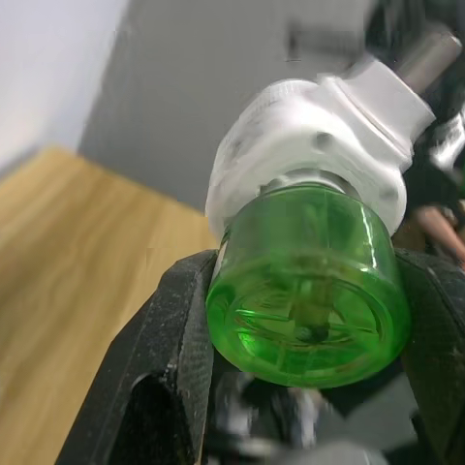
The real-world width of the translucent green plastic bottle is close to 4.0 cm.
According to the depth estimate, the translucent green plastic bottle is 7.9 cm from the camera.
